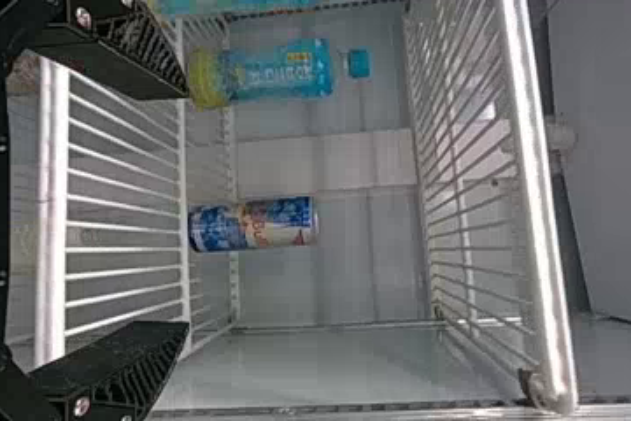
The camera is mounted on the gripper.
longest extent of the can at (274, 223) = 5.2 inches
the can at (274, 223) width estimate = 1.9 inches
